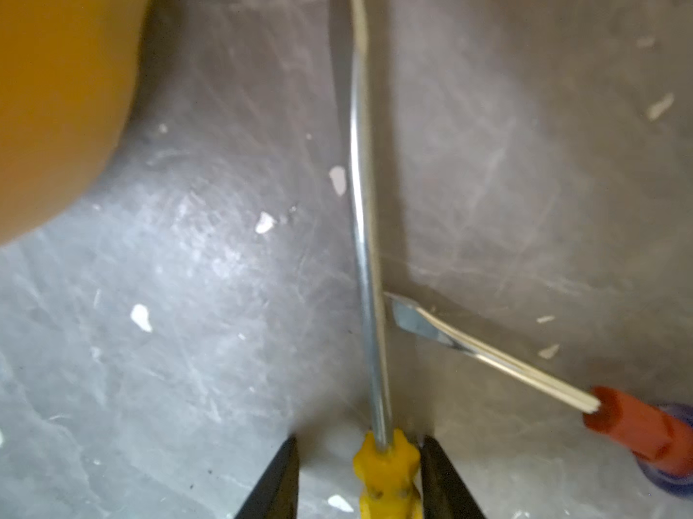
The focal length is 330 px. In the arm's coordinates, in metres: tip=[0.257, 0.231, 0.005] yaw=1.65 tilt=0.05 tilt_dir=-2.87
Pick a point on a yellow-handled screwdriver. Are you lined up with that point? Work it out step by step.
Yellow-handled screwdriver: pixel (388, 491)
Spot straight below the gripper: (349, 454)
Offset right in the picture ≈ 0.010 m
Offset up in the picture ≈ 0.002 m
Picture right, in the arm's axes = (cos(yaw), sin(yaw)) = (cos(1.65), sin(1.65)) = (-0.079, 0.997)
Picture up, in the arm's axes = (-sin(yaw), cos(yaw)) = (-0.997, -0.079)
Move = offset right · picture right + offset up · picture up = 0.010 · (-0.079, 0.997) + 0.002 · (-0.997, -0.079) = (-0.003, 0.010) m
Target = tip + move = (0.257, 0.231) + (-0.003, 0.010) = (0.254, 0.241) m
Length of the move = √((-0.003)² + 0.010²) = 0.010 m
Lined up (within 0.02 m)? 0.010 < 0.02, so yes
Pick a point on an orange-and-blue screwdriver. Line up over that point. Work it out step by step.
Orange-and-blue screwdriver: pixel (645, 429)
Spot straight below the gripper: (349, 454)
Offset right in the picture ≈ 0.067 m
Offset up in the picture ≈ 0.025 m
Picture right, in the arm's axes = (cos(yaw), sin(yaw)) = (cos(1.65), sin(1.65)) = (-0.079, 0.997)
Picture up, in the arm's axes = (-sin(yaw), cos(yaw)) = (-0.997, -0.079)
Move = offset right · picture right + offset up · picture up = 0.067 · (-0.079, 0.997) + 0.025 · (-0.997, -0.079) = (-0.030, 0.065) m
Target = tip + move = (0.257, 0.231) + (-0.030, 0.065) = (0.227, 0.296) m
Length of the move = √((-0.030)² + 0.065²) = 0.072 m
Lined up before moving (within 0.02 m)? 0.072 ≥ 0.02, so no
